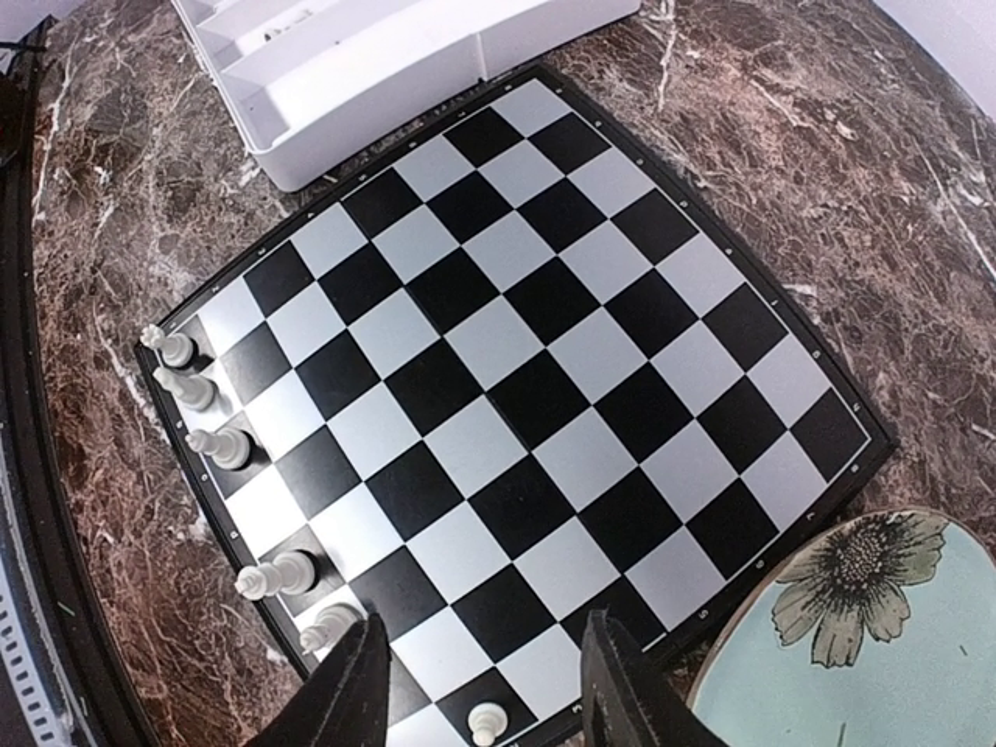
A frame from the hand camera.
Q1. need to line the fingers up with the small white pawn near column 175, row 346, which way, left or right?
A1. Left

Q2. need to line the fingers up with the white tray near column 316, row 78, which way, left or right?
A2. Left

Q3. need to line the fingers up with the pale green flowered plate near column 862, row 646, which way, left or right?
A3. Right

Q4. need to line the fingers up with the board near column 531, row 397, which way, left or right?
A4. Right

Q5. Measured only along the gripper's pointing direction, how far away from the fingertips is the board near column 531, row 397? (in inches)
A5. Around 5.3 inches

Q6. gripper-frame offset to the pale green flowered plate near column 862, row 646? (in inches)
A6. 7.0 inches right; 4.2 inches down; 1.9 inches forward

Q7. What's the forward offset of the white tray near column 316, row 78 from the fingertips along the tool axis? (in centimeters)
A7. Around 29.3 centimeters

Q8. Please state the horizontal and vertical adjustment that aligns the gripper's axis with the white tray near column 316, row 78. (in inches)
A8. 4.4 inches left; 5.2 inches up

